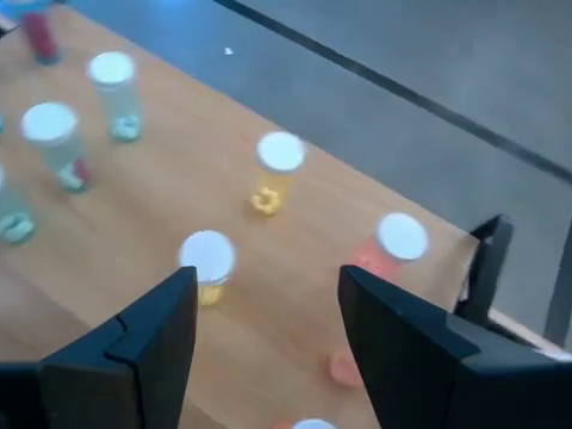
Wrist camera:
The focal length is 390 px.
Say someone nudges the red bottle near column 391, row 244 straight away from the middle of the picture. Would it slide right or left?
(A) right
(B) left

A

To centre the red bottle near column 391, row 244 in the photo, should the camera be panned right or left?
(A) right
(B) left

A

